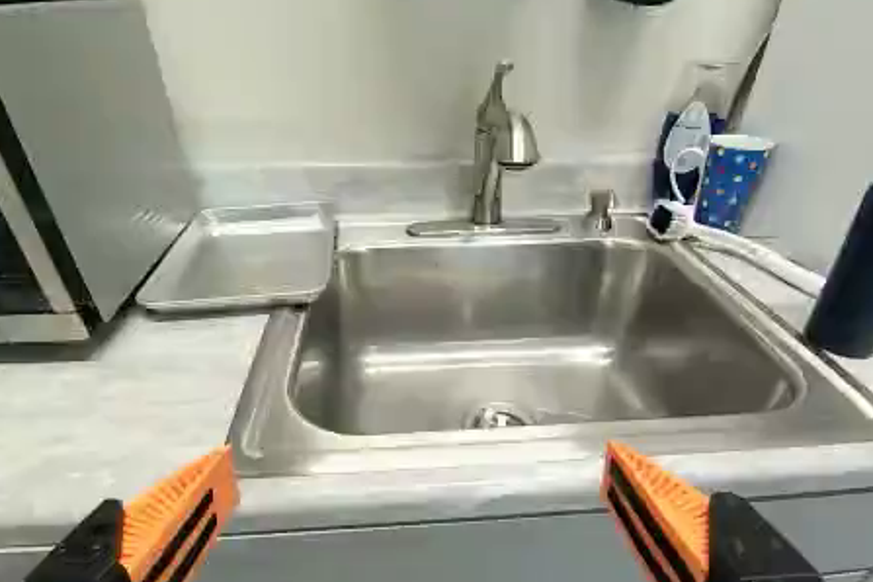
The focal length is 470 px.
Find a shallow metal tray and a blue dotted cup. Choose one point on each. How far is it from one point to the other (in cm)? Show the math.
Shallow metal tray: pixel (241, 258), depth ≈ 68.8 cm
Blue dotted cup: pixel (731, 180), depth ≈ 69.2 cm
Gap across the image ≈ 73.9 cm
Depth gap = 69.2 − 68.8 = 0.4 cm
Straight-line distance = √(gap across the image² + depth gap²) = √(73.9² + 0.4²) = 73.9 cm
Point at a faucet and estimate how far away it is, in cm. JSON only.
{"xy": [500, 151], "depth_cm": 52.5}
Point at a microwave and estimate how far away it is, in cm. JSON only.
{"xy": [45, 155], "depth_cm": 41.8}
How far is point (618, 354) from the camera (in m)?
0.804
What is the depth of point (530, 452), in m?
0.404
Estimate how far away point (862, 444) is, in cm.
40.7
